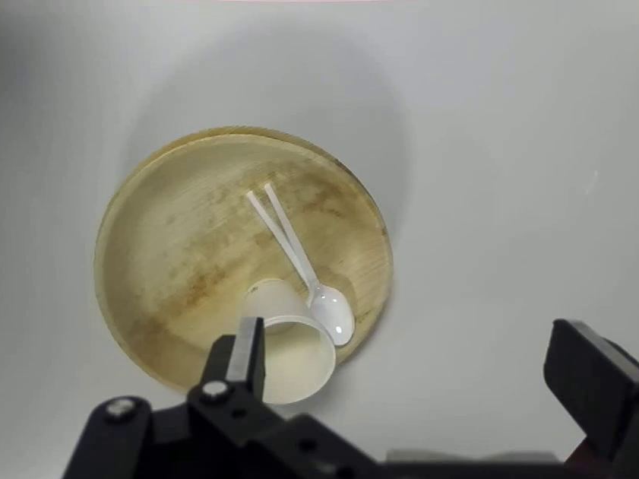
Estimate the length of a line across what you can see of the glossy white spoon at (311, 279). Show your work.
True size ≈ 15.2 cm
Edge pixels: (257, 198), (350, 338)
Apparent size = √((350 - 257)² + (338 - 198)²) = 168 px
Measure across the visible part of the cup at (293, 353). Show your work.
True size ≈ 10.7 cm
Edge pixels: (275, 279), (305, 397)
Apparent size = √((305 - 275)² + (397 - 279)²) = 122 px
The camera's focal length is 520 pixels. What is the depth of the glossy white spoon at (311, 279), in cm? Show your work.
Depth = focal length × true size / apparent size = 520 × 15.2 / 168 = 47.0 cm
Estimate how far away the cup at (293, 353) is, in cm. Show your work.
Depth = focal length × true size / apparent size = 520 × 10.7 / 122 = 45.6 cm
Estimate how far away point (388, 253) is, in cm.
44.8
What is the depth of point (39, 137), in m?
0.424
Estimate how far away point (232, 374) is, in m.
0.123
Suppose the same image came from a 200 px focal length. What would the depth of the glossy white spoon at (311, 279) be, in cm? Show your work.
Depth = focal length × true size / apparent size = 200 × 15.2 / 168 = 18.1 cm
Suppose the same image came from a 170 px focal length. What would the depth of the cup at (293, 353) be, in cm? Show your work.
Depth = focal length × true size / apparent size = 170 × 10.7 / 122 = 14.9 cm
